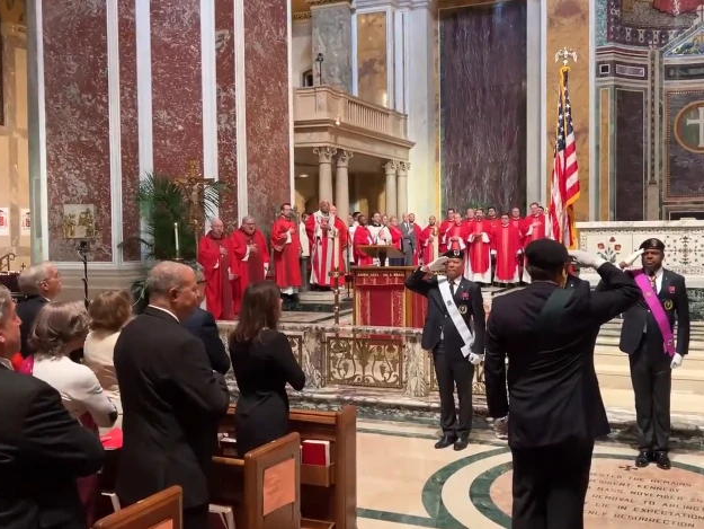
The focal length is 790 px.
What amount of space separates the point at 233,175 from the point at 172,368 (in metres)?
10.1

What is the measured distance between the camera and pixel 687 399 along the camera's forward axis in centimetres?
722

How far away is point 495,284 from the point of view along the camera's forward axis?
16.1 m

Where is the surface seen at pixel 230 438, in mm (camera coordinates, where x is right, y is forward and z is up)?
(-670, 4363, -958)

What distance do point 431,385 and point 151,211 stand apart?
612 centimetres

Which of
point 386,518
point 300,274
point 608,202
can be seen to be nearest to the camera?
point 386,518

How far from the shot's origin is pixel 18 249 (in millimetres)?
19471

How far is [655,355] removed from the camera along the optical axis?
533 cm

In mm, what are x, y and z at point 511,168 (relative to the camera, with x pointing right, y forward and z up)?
(3976, 19415, 2379)

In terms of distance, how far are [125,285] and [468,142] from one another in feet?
35.5

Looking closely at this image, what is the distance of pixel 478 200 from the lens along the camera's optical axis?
1980cm

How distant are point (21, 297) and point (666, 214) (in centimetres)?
1397

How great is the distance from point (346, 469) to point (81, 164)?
948 cm

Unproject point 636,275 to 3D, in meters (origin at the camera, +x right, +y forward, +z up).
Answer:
(1.95, 5.32, -0.08)

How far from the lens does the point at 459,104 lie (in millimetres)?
20173

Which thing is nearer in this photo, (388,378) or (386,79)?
(388,378)

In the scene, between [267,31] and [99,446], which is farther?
[267,31]

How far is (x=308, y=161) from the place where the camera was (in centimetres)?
1820

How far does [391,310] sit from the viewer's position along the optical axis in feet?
30.9

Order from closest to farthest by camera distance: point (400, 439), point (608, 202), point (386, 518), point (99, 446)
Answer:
point (99, 446) < point (386, 518) < point (400, 439) < point (608, 202)

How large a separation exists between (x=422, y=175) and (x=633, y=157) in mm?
5237

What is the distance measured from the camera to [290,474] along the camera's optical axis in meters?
3.58

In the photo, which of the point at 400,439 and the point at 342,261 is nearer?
the point at 400,439
